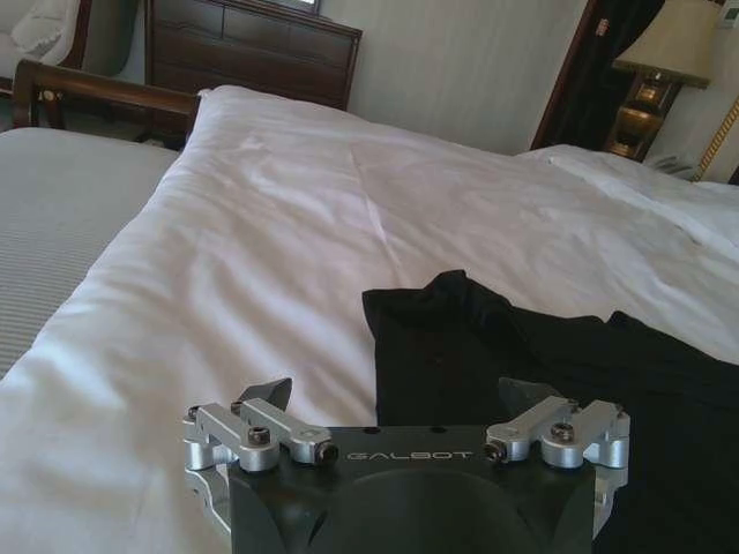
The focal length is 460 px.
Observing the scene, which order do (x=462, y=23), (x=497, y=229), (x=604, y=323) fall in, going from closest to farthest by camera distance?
(x=604, y=323), (x=497, y=229), (x=462, y=23)

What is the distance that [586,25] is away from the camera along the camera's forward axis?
10.201 ft

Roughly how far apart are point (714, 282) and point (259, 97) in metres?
1.14

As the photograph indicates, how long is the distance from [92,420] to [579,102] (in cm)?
376.4

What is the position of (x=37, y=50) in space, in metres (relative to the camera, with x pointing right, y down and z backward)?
(-1.685, -1.174, -2.275)

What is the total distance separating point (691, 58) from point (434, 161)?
1.77m

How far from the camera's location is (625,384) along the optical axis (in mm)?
412

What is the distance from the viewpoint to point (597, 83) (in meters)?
3.25

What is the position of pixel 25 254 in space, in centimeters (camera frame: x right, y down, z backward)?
(-52.7, -4.3, -68.6)

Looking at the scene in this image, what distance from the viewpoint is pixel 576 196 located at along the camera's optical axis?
3.466 ft

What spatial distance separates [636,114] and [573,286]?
210.8 centimetres

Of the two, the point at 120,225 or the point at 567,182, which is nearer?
the point at 120,225

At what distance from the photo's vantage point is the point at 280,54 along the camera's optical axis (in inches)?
102.20

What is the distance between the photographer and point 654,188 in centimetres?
127.9

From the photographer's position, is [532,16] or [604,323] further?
[532,16]

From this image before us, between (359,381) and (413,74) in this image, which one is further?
(413,74)

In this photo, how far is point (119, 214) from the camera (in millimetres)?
862

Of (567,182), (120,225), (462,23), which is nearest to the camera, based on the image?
(120,225)

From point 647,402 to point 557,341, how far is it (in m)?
0.09

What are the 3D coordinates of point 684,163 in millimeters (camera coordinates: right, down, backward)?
(1435, -550, -2075)

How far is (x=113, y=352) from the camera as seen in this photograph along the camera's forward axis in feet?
1.00

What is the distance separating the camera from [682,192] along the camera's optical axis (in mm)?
1272

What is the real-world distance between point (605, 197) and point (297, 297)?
3.284 ft
